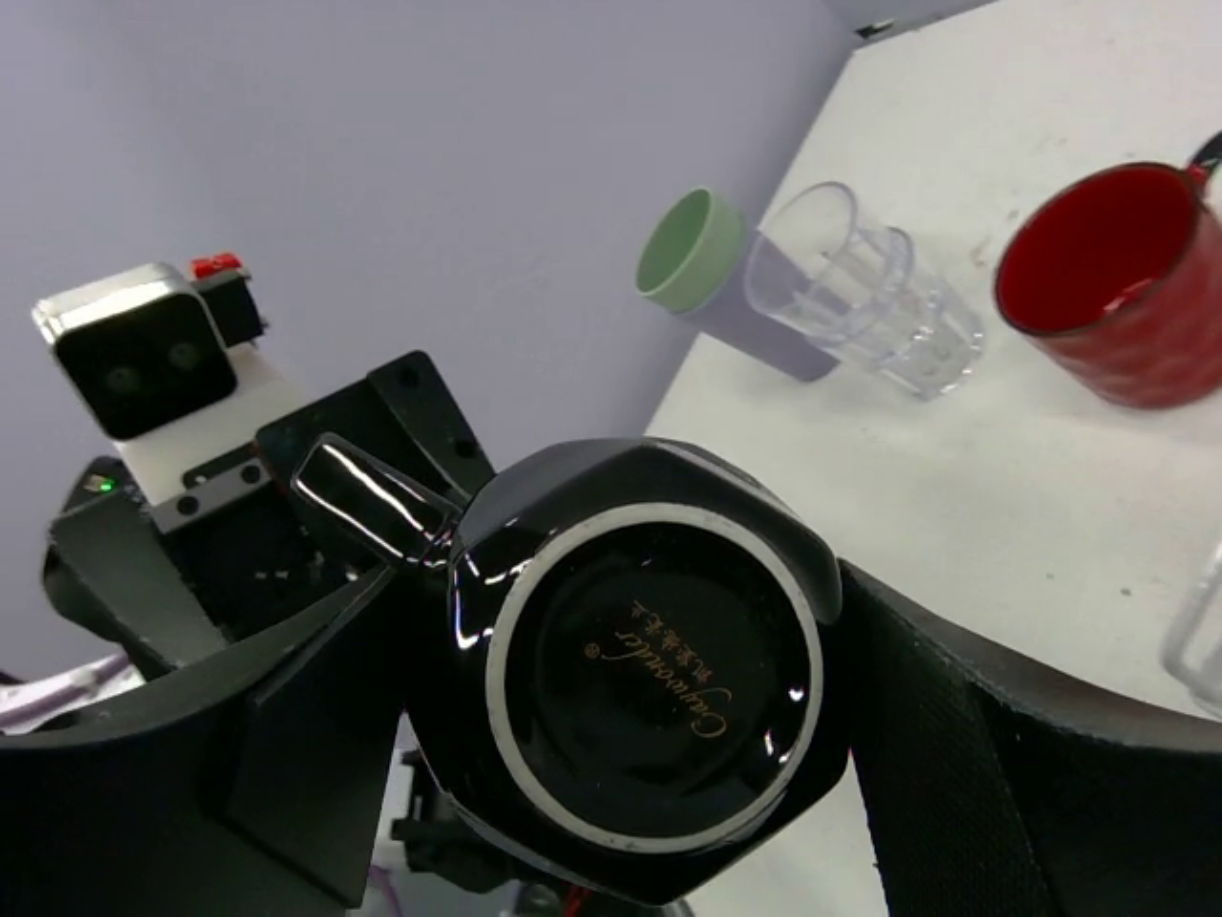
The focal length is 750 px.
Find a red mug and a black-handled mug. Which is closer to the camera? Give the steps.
Red mug: at (1110, 277), depth: about 38.3 cm
Black-handled mug: at (625, 696), depth: about 10.7 cm
Compare the depths: 10.7 < 38.3
Answer: black-handled mug
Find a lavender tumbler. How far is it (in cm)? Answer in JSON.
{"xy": [694, 258], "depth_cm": 49.4}
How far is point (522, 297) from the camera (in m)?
0.736
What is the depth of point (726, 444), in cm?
65.0
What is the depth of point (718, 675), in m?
0.109
